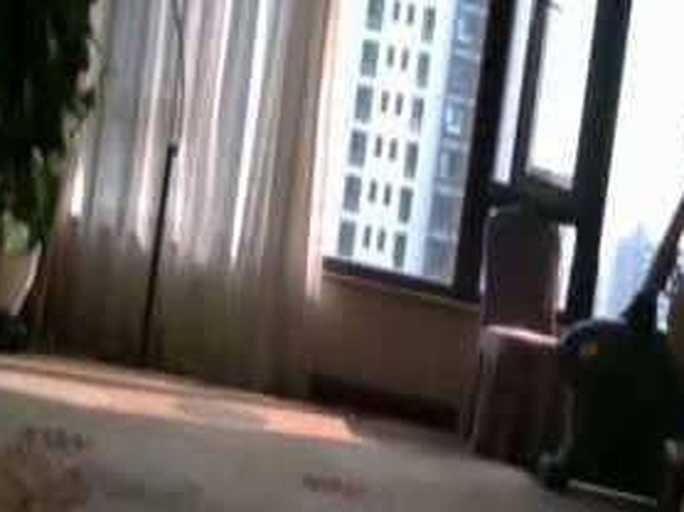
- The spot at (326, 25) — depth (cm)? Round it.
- 397 cm
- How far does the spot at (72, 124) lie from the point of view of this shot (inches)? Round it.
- 135 in
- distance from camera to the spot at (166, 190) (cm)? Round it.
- 393 cm
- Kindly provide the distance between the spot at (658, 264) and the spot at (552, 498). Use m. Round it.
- 0.84 m
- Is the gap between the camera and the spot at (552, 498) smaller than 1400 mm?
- No
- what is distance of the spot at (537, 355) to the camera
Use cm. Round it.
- 340 cm
